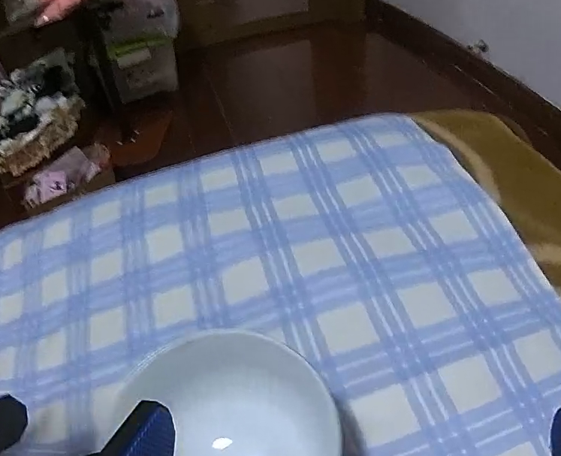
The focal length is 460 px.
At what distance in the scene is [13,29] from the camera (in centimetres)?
97.2

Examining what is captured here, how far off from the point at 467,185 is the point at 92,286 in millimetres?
298

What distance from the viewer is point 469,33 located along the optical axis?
4.504 ft

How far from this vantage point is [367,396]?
230mm

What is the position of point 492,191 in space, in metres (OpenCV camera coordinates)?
(0.169, -0.032, 0.347)

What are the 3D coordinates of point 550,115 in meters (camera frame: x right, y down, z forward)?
(0.734, -0.334, 1.108)

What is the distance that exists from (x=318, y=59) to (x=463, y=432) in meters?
1.648

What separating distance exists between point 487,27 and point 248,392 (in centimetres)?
144.2

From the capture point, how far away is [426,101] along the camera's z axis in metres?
1.393

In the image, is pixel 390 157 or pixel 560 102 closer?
pixel 390 157

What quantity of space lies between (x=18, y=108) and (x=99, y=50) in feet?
0.895

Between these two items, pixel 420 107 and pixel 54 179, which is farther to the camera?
pixel 420 107

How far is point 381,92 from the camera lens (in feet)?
4.799

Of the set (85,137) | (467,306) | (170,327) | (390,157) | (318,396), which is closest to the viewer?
(318,396)

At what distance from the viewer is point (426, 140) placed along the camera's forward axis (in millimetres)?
402

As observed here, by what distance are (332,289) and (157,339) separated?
116 mm

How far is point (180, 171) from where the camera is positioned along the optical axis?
40.3cm

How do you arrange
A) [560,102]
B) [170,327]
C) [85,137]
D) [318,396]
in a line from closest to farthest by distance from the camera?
[318,396], [170,327], [560,102], [85,137]

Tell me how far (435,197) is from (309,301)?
0.433 ft

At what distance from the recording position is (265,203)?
354mm

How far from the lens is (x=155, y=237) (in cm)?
34.7

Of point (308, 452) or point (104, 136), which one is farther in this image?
point (104, 136)

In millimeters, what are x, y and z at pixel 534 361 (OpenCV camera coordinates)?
(144, 75, 228)
